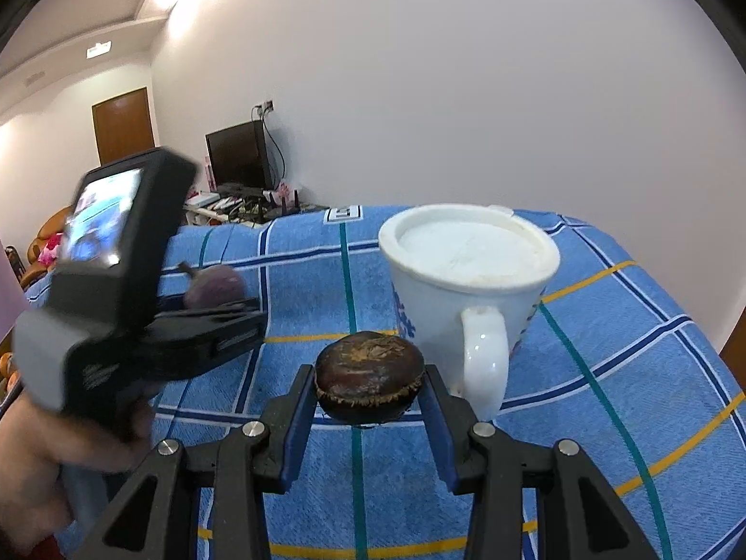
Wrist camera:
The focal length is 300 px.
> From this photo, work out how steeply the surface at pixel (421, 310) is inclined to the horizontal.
approximately 85 deg
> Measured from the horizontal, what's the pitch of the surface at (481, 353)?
approximately 40 deg
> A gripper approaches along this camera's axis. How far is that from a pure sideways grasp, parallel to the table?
approximately 31 deg
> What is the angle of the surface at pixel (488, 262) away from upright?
approximately 87 deg
